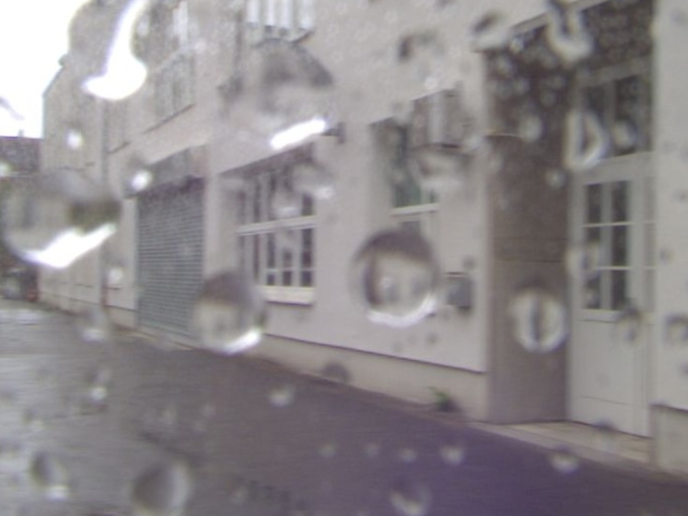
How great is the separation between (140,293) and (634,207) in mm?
16401

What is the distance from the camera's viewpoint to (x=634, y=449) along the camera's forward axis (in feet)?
27.2

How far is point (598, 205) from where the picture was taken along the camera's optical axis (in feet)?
32.0

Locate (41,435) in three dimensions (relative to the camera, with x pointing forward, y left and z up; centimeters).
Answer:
(908, 279, -157)

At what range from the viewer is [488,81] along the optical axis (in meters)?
9.60

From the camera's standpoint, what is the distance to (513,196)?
953cm

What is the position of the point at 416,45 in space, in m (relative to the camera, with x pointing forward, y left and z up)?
(10.93, -0.80, 2.24)

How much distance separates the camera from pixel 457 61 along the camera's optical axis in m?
10.1

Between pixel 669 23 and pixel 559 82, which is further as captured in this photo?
pixel 559 82

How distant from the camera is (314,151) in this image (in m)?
14.6

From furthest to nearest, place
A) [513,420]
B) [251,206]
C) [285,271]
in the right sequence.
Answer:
[251,206] > [285,271] > [513,420]

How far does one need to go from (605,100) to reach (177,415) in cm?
524

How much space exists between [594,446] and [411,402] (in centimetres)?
293

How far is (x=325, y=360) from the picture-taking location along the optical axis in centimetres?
1337

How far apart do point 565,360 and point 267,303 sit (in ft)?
22.1

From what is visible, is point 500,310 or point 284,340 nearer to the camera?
point 500,310

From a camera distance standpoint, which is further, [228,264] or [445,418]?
[228,264]

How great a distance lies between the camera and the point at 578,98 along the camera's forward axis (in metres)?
9.68

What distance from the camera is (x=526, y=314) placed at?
956 cm

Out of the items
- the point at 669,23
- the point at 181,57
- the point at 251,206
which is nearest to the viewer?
the point at 669,23

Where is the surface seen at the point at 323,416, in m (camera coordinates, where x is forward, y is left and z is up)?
(9.96, 0.21, -1.53)

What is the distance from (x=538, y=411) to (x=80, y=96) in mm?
27222

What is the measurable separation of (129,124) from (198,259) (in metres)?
9.58
